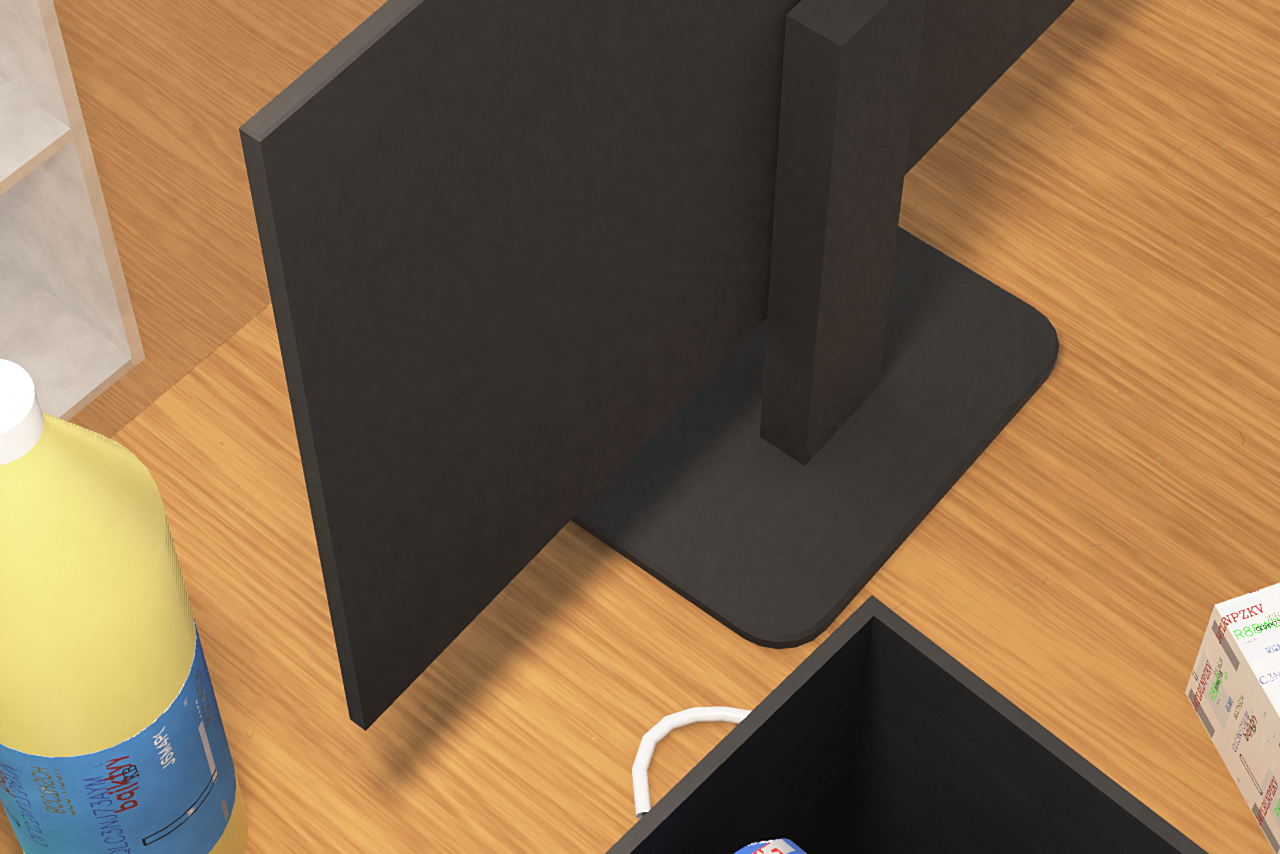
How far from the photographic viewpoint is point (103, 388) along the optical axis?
2.201m

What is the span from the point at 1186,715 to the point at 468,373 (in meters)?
0.379

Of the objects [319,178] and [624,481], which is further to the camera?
[624,481]

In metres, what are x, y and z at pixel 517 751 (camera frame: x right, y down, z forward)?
(-0.051, 0.135, 1.117)

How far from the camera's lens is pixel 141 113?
237.4cm

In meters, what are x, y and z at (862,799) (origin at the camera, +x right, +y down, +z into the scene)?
(0.083, 0.139, 1.002)

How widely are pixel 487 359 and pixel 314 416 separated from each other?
0.317 feet

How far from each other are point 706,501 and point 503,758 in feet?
0.485

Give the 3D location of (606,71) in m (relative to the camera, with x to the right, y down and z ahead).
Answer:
(-0.011, -0.117, 0.884)

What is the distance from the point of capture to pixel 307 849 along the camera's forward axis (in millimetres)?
1092

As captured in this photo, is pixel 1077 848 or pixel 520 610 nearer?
pixel 1077 848

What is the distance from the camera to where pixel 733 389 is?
1210mm

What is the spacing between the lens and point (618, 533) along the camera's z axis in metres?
1.166

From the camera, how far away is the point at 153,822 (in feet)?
3.278

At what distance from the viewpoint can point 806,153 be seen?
1023 mm

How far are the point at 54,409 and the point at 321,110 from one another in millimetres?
1478

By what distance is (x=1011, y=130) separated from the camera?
130.9 centimetres

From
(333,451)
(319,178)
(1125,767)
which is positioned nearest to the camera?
(319,178)

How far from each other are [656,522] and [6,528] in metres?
0.375

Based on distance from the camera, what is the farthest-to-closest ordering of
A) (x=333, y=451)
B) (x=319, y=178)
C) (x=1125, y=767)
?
(x=1125, y=767) → (x=333, y=451) → (x=319, y=178)

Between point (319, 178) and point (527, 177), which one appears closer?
point (319, 178)

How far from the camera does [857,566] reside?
1.157 m

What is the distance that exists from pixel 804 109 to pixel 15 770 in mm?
375
